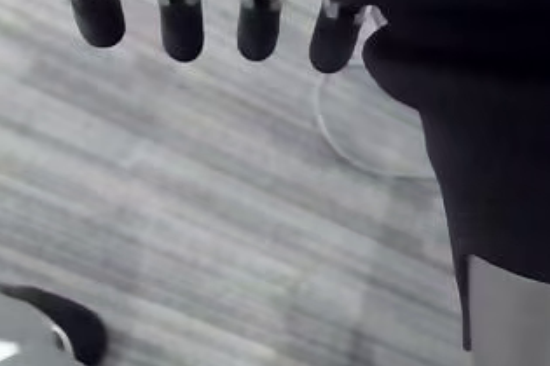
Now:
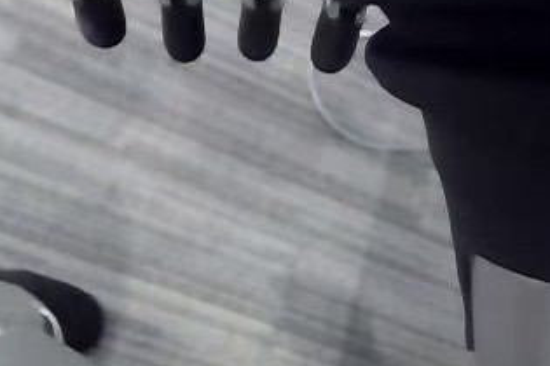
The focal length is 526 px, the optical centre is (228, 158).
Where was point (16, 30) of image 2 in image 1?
[32, 51]
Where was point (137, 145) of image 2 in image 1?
[145, 166]
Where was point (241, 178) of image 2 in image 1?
[247, 201]
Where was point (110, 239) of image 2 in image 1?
[117, 258]
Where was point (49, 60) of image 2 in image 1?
[63, 81]
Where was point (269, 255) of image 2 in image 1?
[273, 278]
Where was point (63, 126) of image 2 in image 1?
[74, 146]
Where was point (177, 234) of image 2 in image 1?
[182, 255]
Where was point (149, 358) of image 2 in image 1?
out of view
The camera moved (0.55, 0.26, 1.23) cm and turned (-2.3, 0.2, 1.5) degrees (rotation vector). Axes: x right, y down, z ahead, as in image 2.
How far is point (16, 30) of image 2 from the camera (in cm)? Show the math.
Same point in image 1: (32, 51)
Lens distortion: small
Corrected for the turn = (32, 51) rotated by (2.3, -0.2, -1.5) degrees = (25, 34)
Disparity in x = 25 - 16 = 9 px, too small to triangulate
Depth ≈ 58.6 cm
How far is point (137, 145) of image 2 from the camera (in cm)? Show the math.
Same point in image 1: (145, 166)
Lens distortion: small
Corrected for the turn = (145, 166) rotated by (2.3, -0.2, -1.5) degrees = (143, 147)
Disparity in x = 143 - 137 = 6 px, too small to triangulate
Depth ≈ 60.9 cm
